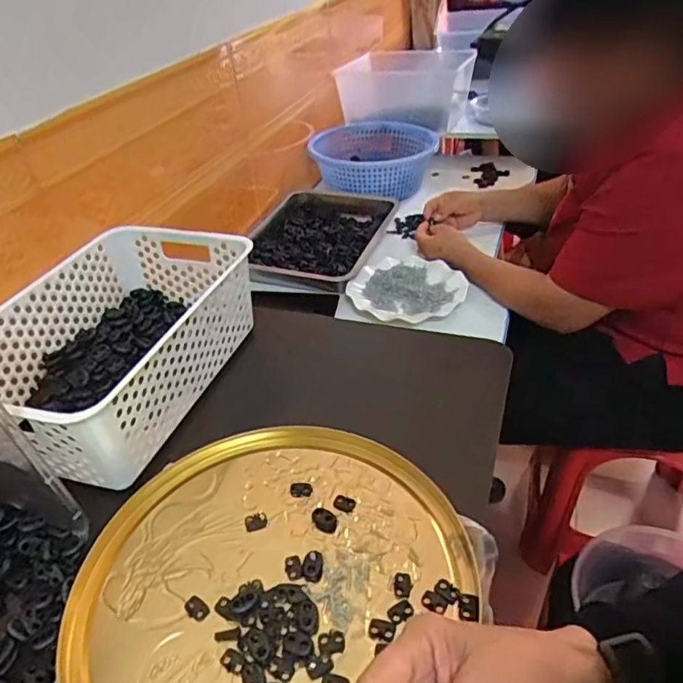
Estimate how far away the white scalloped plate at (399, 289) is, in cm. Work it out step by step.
Edges: (347, 284), (466, 295)
Real size ≈ 19.2 cm
Size in pixels = sqrt((466 - 347)^2 + (295 - 284)^2) = 120 px
Focal length ≈ 560 px
Distance from the camera = focal length * real size / size in pixels = 560 * 19.2 / 120 = 89.6 cm
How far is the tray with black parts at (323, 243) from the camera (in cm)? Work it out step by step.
Edges: (250, 233), (385, 233)
Real size ≈ 25.7 cm
Size in pixels = 385 - 250 = 135 px
Distance from the camera = focal length * real size / size in pixels = 560 * 25.7 / 135 = 106.6 cm
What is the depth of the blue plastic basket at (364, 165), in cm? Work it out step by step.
Edges: (306, 147), (428, 166)
Real size ≈ 27.5 cm
Size in pixels = sqrt((428 - 306)^2 + (166 - 147)^2) = 123 px
Distance from the camera = focal length * real size / size in pixels = 560 * 27.5 / 123 = 125.2 cm
